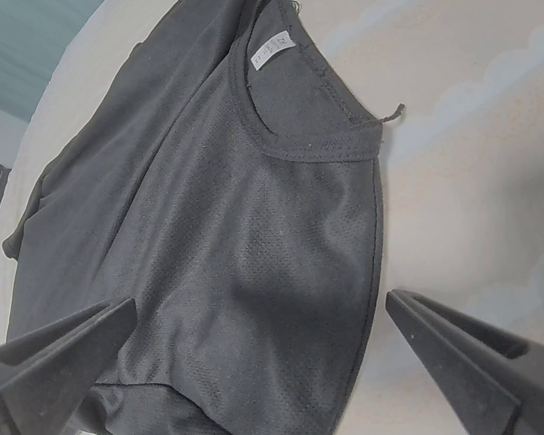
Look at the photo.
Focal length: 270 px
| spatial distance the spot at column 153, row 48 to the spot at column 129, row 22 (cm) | 30.4 |
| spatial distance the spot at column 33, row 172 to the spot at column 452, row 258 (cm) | 72.0 |
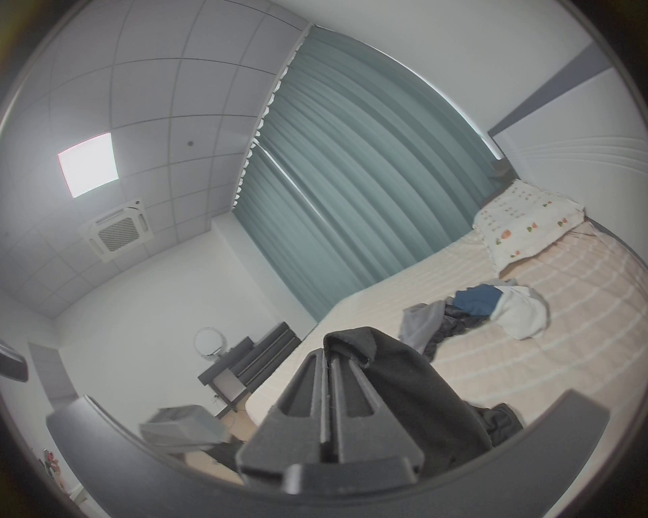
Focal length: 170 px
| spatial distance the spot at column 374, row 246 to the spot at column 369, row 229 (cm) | 19.2 |
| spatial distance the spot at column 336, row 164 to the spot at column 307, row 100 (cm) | 81.0 |
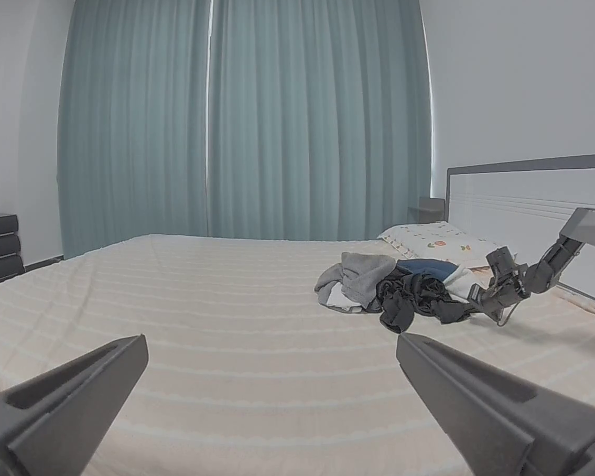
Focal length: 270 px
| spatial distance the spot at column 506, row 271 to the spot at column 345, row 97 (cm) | 170.5 |
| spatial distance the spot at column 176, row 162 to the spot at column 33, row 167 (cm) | 143.1 |
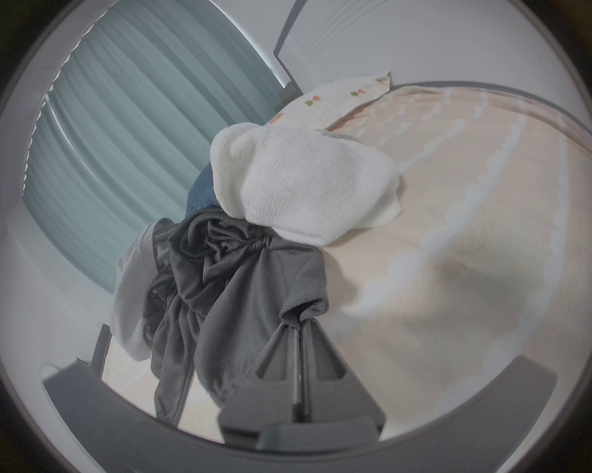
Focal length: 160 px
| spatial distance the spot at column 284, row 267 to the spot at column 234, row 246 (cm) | 6.4 |
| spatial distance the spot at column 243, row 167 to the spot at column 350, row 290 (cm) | 11.5 |
